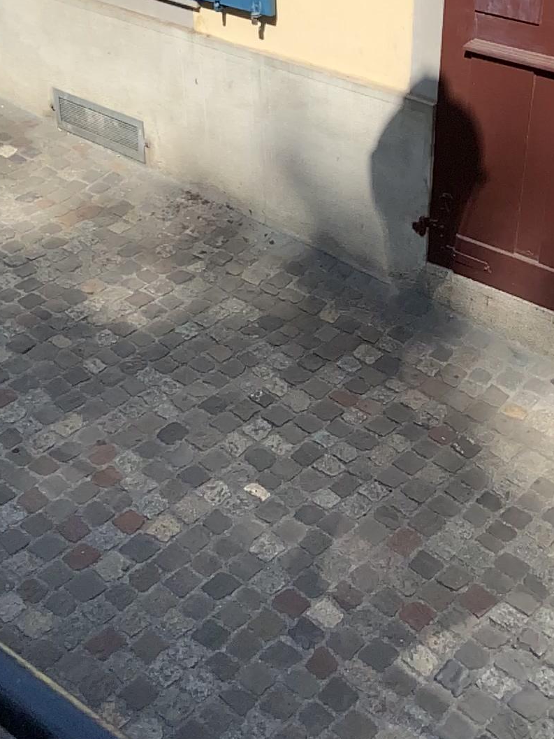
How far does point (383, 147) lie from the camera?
441 centimetres

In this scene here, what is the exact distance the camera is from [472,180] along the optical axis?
4216 millimetres

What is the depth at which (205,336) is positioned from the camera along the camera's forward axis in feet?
14.8

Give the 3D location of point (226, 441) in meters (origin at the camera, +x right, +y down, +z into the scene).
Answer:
(-0.18, 0.26, 4.04)

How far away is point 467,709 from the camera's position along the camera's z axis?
10.4 feet

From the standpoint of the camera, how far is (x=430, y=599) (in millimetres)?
3481

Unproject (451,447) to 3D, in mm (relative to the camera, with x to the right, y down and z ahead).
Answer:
(631, 279, 4034)

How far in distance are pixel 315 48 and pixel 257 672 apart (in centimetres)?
245

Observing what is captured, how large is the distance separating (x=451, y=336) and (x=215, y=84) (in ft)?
5.07

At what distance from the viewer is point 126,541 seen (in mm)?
3652

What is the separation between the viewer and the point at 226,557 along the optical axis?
142 inches

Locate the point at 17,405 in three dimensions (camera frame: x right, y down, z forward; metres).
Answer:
(-0.96, 0.13, 4.16)

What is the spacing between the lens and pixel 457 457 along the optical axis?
3.99m

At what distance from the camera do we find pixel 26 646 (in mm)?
3234
